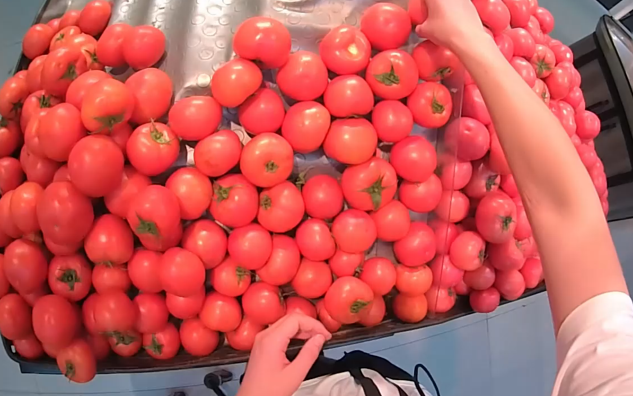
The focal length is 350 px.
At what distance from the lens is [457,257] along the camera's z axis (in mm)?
584

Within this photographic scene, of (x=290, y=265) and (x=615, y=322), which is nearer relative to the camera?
(x=615, y=322)

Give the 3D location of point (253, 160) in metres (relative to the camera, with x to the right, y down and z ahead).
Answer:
(-0.083, -0.050, 0.453)

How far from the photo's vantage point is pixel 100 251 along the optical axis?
15.69 inches

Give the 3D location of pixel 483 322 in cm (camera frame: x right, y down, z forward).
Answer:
(87.7, 65.3, 160.0)

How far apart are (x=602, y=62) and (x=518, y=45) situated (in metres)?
1.899

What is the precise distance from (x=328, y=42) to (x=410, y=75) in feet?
0.422

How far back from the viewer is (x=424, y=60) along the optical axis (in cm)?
47.4

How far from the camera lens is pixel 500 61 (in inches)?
13.42

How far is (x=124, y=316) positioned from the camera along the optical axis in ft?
1.334

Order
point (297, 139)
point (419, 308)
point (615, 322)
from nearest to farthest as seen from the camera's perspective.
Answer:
point (615, 322), point (297, 139), point (419, 308)

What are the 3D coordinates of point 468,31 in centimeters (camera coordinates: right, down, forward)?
(18.0, -21.4, 36.8)

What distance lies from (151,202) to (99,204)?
11.6 centimetres

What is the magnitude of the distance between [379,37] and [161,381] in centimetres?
142.8

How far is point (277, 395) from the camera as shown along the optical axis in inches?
13.97

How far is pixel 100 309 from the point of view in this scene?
0.401 metres

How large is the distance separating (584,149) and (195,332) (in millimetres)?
898

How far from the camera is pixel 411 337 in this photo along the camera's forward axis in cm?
149.3

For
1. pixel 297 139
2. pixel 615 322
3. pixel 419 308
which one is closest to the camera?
pixel 615 322

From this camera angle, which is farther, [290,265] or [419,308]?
[419,308]

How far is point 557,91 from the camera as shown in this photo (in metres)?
0.591

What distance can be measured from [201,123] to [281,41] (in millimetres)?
148

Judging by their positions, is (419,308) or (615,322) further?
(419,308)
